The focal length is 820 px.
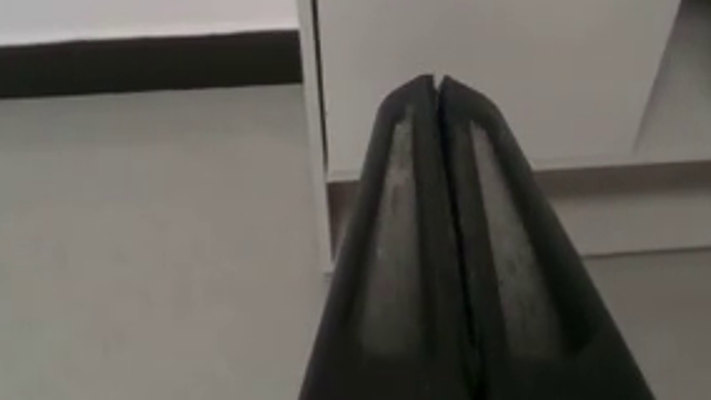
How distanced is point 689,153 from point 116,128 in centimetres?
45.6

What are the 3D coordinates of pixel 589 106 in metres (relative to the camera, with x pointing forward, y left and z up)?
(0.495, -0.144, 0.058)

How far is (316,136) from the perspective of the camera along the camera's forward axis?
0.489 meters

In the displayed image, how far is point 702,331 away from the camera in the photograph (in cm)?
60.2

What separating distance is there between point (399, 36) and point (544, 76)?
9.4 cm

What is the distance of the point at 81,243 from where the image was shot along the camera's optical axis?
63.4 cm

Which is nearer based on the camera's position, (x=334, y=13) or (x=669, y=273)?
(x=334, y=13)

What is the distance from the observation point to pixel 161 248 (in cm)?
63.1

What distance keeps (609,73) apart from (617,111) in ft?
0.113

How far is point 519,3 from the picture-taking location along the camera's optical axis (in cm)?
42.7

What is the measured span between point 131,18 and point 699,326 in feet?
1.663

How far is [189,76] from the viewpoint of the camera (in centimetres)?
70.2

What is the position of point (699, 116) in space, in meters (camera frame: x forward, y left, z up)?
(0.562, -0.242, 0.059)

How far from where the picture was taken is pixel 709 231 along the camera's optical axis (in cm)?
63.5

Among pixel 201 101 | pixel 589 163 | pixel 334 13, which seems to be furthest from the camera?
pixel 201 101

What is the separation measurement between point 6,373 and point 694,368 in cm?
48.8

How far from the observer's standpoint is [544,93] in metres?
0.482

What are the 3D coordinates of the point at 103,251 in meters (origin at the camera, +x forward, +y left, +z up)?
(0.630, 0.193, -0.039)

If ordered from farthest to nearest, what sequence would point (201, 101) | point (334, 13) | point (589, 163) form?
point (201, 101) > point (589, 163) > point (334, 13)

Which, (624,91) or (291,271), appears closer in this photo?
(624,91)

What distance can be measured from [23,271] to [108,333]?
9.0 cm

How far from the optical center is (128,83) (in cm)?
70.1

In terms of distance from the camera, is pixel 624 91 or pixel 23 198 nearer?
pixel 624 91
